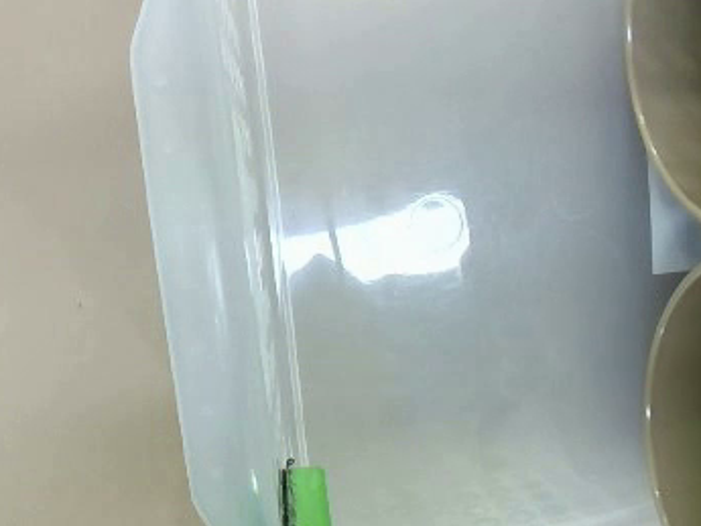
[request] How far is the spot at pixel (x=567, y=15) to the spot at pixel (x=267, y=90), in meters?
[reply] 0.087 m.
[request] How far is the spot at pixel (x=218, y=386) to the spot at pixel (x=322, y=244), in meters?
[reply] 0.094 m.
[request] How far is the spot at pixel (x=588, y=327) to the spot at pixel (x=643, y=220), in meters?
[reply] 0.035 m.
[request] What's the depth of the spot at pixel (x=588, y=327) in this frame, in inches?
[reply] 8.2 in.
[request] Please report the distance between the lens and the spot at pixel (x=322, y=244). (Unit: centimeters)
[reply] 19.8 cm.
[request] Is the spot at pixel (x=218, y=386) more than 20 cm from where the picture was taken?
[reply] No.
